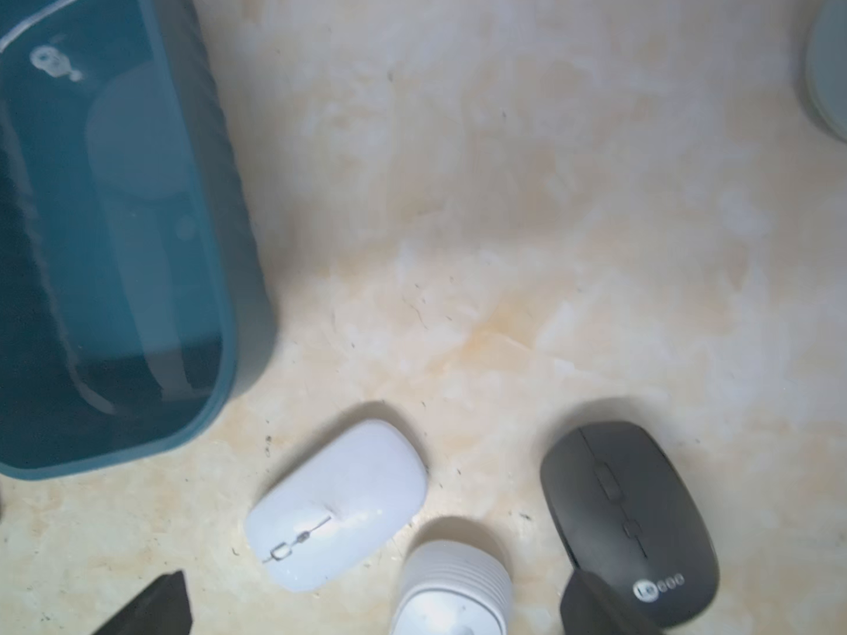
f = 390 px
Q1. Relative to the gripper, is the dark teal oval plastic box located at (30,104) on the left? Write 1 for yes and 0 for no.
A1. 1

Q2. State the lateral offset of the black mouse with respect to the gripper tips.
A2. Right: 0.112m.

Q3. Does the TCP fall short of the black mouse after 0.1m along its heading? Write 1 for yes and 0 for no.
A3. 0

